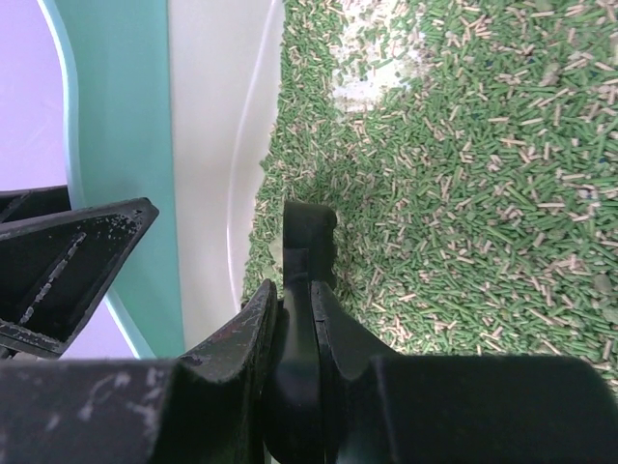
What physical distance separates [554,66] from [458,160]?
52 millimetres

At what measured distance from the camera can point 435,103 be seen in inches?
7.58

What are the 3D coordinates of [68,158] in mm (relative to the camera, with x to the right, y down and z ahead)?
(-127, -40, 197)

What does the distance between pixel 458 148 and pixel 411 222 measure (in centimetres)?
4.2

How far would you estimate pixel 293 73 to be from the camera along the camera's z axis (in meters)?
0.274

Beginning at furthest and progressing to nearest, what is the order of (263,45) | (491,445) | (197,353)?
(263,45), (197,353), (491,445)

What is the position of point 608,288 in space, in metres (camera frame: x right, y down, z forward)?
(0.118, 0.021, 0.147)

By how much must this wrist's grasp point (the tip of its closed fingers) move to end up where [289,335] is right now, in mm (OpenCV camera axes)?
(-2, 6, -49)

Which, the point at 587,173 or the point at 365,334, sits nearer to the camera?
the point at 365,334

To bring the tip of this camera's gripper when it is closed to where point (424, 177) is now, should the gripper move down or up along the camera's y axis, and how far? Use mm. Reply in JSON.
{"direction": "up", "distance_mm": 49}

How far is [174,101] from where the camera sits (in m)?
0.248

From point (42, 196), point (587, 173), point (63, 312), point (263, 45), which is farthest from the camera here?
point (263, 45)

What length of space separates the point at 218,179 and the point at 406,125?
0.146 m

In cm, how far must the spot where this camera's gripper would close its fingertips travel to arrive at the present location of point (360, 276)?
7.9

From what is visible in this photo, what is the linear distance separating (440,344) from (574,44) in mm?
142

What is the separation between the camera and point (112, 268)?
193 millimetres

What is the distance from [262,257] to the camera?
0.303 m

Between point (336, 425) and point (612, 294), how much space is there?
5.61 inches

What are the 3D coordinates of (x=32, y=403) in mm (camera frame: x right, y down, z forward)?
(-23, 14, 32)

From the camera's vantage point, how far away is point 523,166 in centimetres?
16.0

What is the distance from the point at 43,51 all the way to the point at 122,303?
0.368 metres

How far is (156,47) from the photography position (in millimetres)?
229

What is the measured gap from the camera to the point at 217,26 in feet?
0.814

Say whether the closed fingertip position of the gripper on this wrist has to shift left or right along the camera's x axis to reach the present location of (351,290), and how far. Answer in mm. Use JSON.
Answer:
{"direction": "right", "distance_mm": 29}

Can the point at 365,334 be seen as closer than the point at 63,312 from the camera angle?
Yes

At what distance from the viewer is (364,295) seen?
0.712 feet

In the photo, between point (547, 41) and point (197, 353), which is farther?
point (547, 41)
